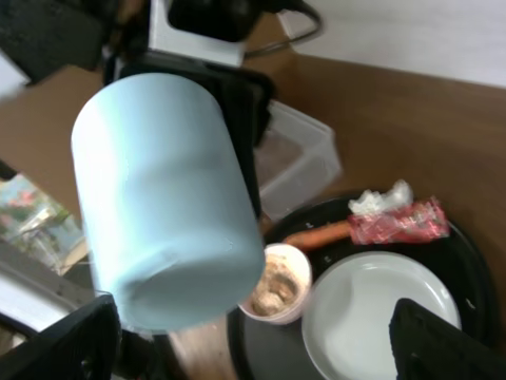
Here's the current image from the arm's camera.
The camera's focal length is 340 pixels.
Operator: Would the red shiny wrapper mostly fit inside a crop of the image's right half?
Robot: Yes.
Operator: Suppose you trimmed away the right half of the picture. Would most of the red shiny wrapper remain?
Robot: No.
